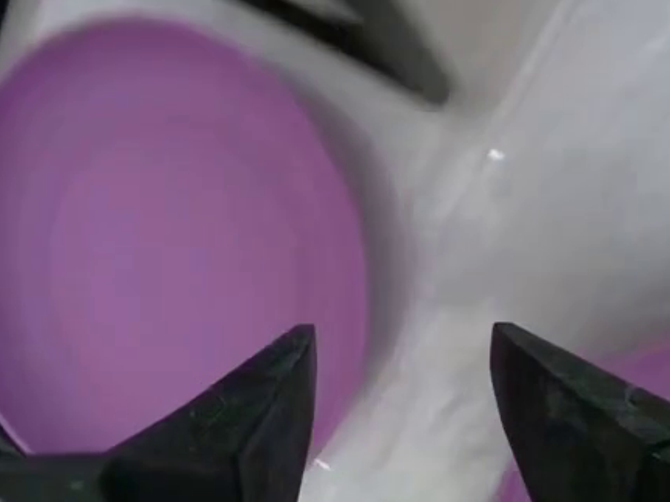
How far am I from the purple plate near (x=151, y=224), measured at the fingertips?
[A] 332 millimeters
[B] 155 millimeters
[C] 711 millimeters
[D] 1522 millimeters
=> B
